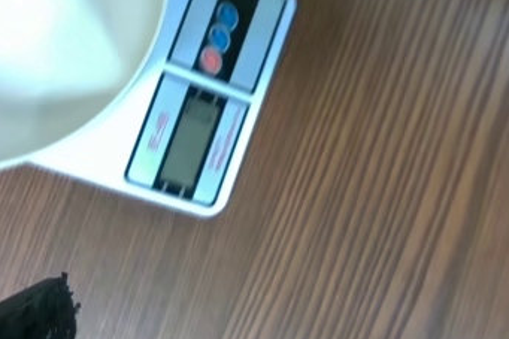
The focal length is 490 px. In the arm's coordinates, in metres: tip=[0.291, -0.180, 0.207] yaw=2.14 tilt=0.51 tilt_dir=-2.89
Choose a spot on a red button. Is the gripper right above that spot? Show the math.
Red button: pixel (211, 58)
Going straight down, the gripper lands at: (248, 195)
Gap right in the picture ≈ -0.025 m
Gap up in the picture ≈ 0.084 m
Picture right, in the arm's axes = (cos(yaw), sin(yaw)) = (cos(2.14), sin(2.14)) = (-0.539, 0.842)
Picture up, in the arm's axes = (-sin(yaw), cos(yaw)) = (-0.842, -0.539)
Move = gap right × picture right + gap up × picture up = -0.025 × (-0.539, 0.842) + 0.084 × (-0.842, -0.539) = (-0.057, -0.066) m
Target = tip + move = (0.291, -0.180) + (-0.057, -0.066) = (0.234, -0.246) m
Length of the move = √((-0.057)² + (-0.066)²) = 0.087 m
Lined up (within 0.02 m)? 0.087 ≥ 0.02, so no
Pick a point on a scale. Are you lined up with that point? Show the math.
Scale: pixel (161, 150)
Going straight down, the gripper lands at: (248, 195)
Gap right in the picture ≈ -0.052 m
Gap up in the picture ≈ 0.028 m
Picture right, in the arm's axes = (cos(yaw), sin(yaw)) = (cos(2.14), sin(2.14)) = (-0.539, 0.842)
Picture up, in the arm's axes = (-sin(yaw), cos(yaw)) = (-0.842, -0.539)
Move = gap right × picture right + gap up × picture up = -0.052 × (-0.539, 0.842) + 0.028 × (-0.842, -0.539) = (0.004, -0.059) m
Target = tip + move = (0.291, -0.180) + (0.004, -0.059) = (0.295, -0.239) m
Length of the move = √(0.004² + (-0.059)²) = 0.059 m
Lined up (within 0.02 m)? 0.059 ≥ 0.02, so no
